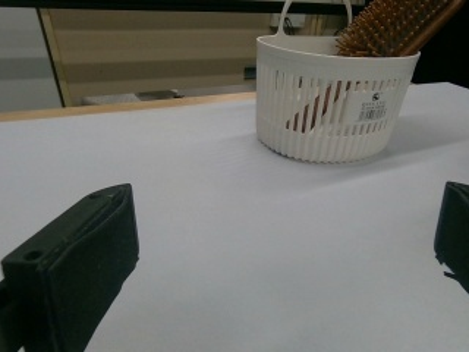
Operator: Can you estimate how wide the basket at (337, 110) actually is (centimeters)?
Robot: Best guess: 9.6 centimeters.
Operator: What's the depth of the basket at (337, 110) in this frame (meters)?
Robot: Roughly 0.276 meters.
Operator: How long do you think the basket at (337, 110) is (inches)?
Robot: Around 5.5 inches long.
